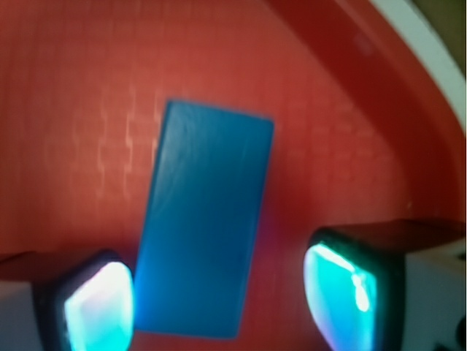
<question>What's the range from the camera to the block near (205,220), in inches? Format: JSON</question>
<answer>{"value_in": 3.2}</answer>
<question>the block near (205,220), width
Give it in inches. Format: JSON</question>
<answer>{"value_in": 1.5}</answer>
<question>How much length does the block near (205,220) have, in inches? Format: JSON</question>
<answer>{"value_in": 3.1}</answer>
